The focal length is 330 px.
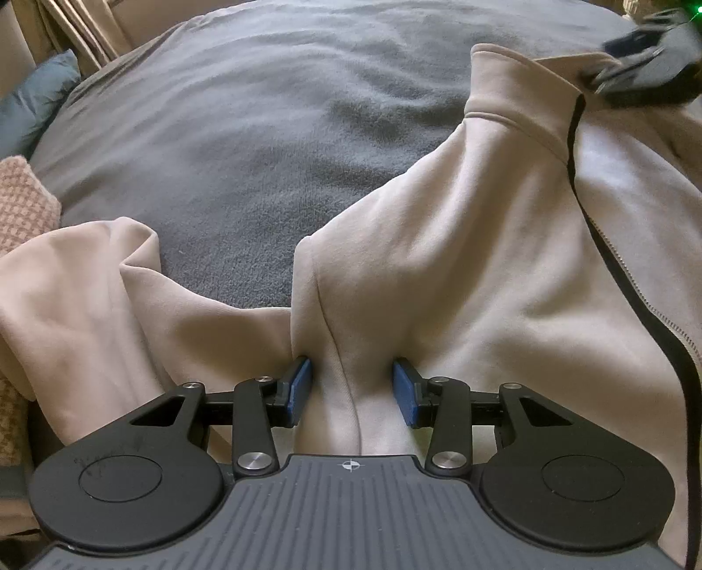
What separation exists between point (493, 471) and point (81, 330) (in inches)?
9.11

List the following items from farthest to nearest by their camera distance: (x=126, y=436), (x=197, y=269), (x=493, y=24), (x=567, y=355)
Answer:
(x=493, y=24) > (x=197, y=269) > (x=567, y=355) > (x=126, y=436)

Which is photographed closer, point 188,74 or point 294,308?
point 294,308

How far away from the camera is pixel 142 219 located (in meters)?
0.207

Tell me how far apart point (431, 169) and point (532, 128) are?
0.241 feet

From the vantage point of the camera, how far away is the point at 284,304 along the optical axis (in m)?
0.163

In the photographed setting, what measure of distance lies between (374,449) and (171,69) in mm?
502

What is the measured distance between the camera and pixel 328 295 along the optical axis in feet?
0.438

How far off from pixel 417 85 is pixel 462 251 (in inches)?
6.75

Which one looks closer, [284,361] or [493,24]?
[284,361]

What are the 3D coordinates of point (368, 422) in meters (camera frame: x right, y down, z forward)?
(0.007, 0.058, 0.130)

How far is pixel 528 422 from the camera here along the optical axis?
72 mm

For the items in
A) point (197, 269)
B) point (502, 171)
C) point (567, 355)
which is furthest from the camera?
point (197, 269)

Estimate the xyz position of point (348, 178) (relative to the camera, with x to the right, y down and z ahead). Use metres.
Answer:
(-0.002, -0.064, 0.192)

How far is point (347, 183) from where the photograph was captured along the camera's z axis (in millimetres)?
191

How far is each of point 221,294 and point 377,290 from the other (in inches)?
3.54

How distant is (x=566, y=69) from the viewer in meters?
0.169

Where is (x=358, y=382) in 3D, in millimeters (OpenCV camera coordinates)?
(3, 41, 135)

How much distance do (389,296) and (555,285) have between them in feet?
0.274

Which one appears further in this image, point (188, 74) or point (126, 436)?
point (188, 74)

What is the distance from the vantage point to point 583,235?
0.482ft

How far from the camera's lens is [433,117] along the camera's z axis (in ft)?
0.685

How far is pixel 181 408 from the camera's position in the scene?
7.9cm
